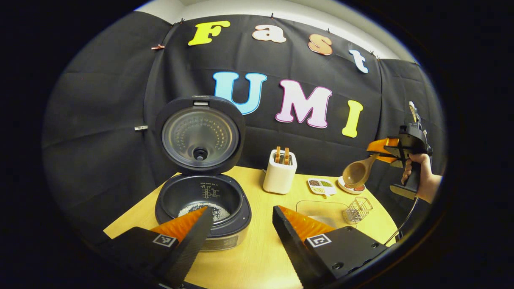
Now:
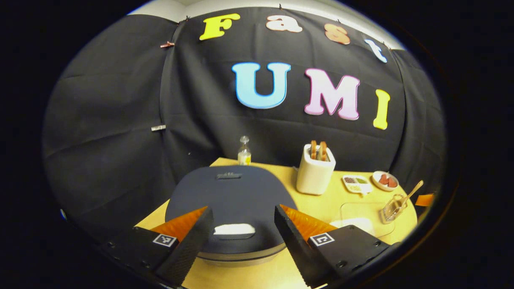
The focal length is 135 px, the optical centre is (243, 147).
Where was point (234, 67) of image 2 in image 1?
[215, 75]
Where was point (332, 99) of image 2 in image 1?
[302, 109]
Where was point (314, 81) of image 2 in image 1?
[287, 91]
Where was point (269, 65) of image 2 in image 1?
[247, 75]
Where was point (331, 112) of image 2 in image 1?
[300, 121]
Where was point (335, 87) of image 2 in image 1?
[307, 97]
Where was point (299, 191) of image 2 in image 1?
[265, 190]
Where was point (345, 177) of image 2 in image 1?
[311, 180]
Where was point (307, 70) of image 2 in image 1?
[282, 81]
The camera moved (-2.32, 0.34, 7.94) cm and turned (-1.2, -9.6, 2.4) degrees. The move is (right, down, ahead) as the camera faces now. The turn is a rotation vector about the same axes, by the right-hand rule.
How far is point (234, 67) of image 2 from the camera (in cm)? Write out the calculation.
In image 1: (215, 75)
Lens distortion: too large to triangulate
Depth ≈ 67.0 cm
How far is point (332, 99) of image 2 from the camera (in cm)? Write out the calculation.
In image 1: (302, 109)
Lens distortion: too large to triangulate
Depth ≈ 59.5 cm
